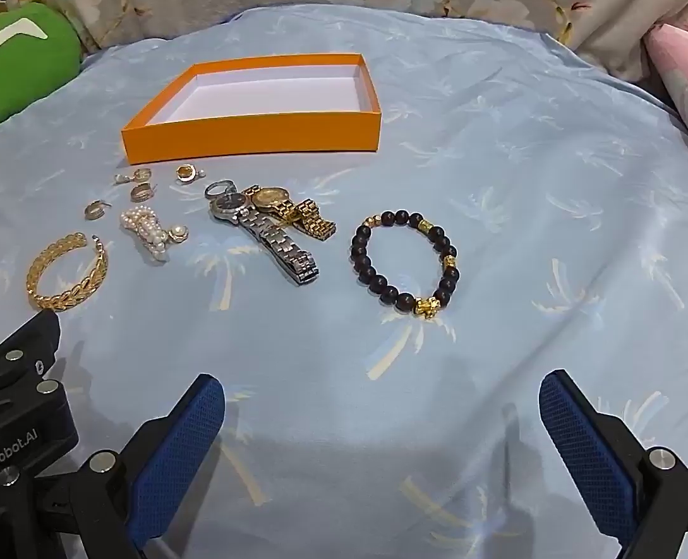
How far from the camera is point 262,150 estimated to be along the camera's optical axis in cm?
28.2

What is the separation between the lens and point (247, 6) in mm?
556

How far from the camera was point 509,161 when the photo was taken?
0.936 feet

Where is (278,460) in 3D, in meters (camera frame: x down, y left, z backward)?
(0.064, 0.024, -0.127)

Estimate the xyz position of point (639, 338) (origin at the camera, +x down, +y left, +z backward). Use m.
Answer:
(0.032, -0.151, -0.158)

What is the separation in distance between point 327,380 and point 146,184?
0.656 ft

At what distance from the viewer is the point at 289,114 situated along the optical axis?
0.860ft

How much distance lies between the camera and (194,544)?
0.334 ft

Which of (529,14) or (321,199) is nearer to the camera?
(321,199)

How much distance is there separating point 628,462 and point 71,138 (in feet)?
1.64

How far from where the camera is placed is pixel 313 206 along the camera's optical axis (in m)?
0.21

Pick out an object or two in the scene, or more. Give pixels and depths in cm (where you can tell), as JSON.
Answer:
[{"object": "black bead bracelet", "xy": [405, 261]}, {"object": "gold cuff bangle", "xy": [64, 275]}, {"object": "empty orange box", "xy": [253, 136], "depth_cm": 27.4}, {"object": "pearl bracelet", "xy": [152, 230]}]

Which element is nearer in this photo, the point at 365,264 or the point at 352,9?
the point at 365,264

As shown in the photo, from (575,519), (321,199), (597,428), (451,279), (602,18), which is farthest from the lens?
(602,18)

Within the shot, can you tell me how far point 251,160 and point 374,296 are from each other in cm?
15.9

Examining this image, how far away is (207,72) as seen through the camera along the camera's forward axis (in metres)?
0.41

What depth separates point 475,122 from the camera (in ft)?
1.09

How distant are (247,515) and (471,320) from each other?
0.412ft
